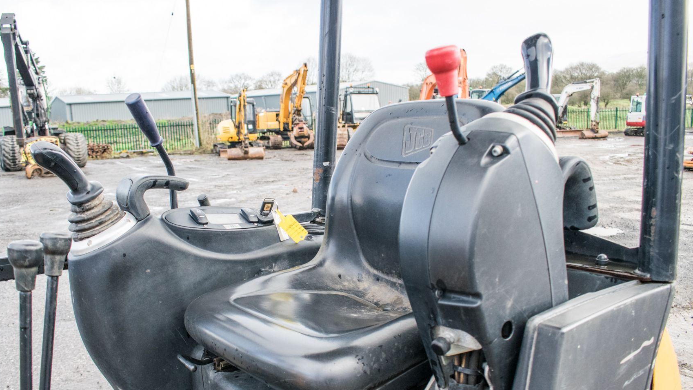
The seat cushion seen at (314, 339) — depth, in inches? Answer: 57.9 in
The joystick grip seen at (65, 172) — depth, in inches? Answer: 62.1 in
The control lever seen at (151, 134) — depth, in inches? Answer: 69.5 in
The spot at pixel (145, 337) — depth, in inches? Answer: 69.6 in
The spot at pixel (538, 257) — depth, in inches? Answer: 51.2 in
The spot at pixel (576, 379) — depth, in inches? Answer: 50.7 in
